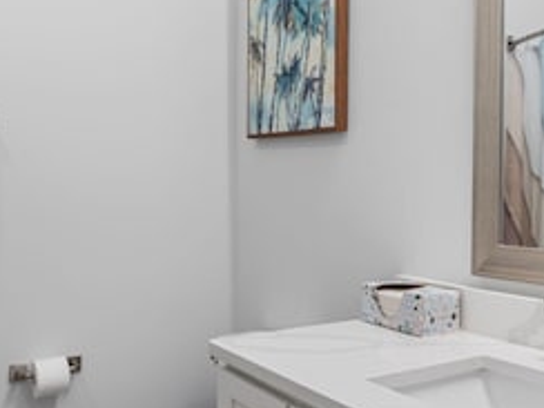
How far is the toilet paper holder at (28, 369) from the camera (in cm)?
198.8
